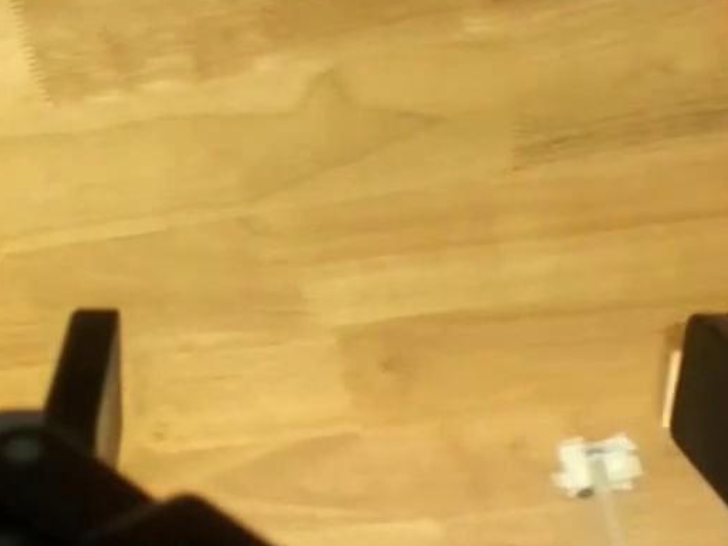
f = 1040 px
Between the point at (686, 355) and the point at (373, 519), the object deeper in the scene is the point at (373, 519).
Of the point at (178, 87) and the point at (155, 351), the camera is farther from the point at (155, 351).
The camera is separated from the point at (298, 170) by 520mm.
In camera coordinates, the point at (598, 190) has a depth of 534mm.
Measured point to point, the point at (298, 170) and the point at (178, 87) are 74mm apart.
